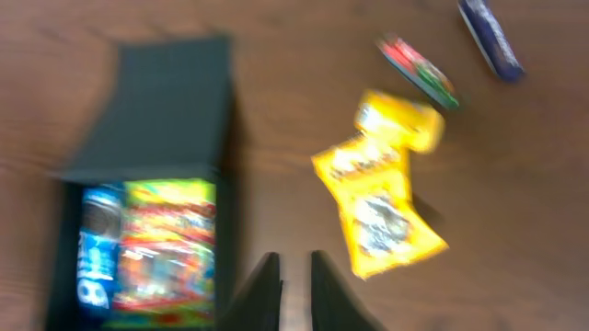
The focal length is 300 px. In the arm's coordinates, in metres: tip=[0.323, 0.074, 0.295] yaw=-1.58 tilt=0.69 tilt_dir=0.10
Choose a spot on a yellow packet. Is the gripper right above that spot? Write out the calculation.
Yellow packet: pixel (403, 122)
Going straight down, the gripper lands at: (315, 250)
Error right in the picture: about 0.112 m
Error up in the picture: about 0.150 m
Picture right, in the arm's axes = (cos(yaw), sin(yaw)) = (cos(-1.58), sin(-1.58)) = (-0.009, -1.000)
Picture up, in the arm's axes = (-sin(yaw), cos(yaw)) = (1.000, -0.009)
Move = error right * picture right + error up * picture up = 0.112 * (-0.009, -1.000) + 0.150 * (1.000, -0.009) = (0.149, -0.113) m
Goal = tip + move = (0.323, 0.074) + (0.149, -0.113) = (0.472, -0.039) m
Distance to move = sqrt(0.149^2 + (-0.113)^2) = 0.187 m
Lined up (within 0.02 m)? 0.187 >= 0.02, so no
